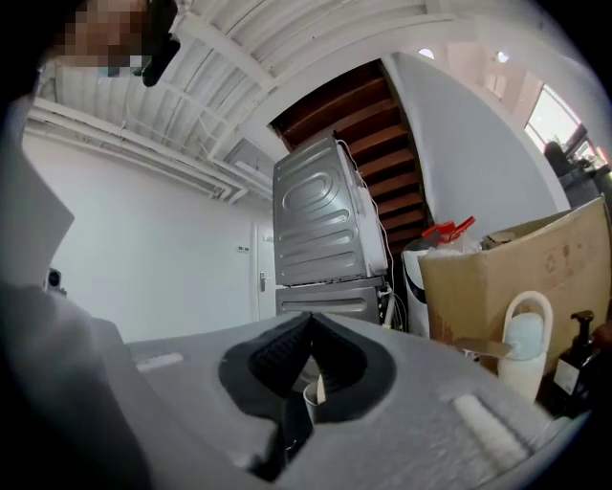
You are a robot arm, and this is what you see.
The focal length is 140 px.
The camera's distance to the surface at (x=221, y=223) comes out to 6.6 feet.
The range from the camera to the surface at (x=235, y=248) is 6.9 feet.
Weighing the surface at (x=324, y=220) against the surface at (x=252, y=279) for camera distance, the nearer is the surface at (x=324, y=220).
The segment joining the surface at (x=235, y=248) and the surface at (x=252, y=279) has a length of 1.9 feet.
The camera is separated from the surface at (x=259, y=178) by 6.3 feet.
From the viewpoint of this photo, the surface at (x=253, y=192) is 8.2 feet away.
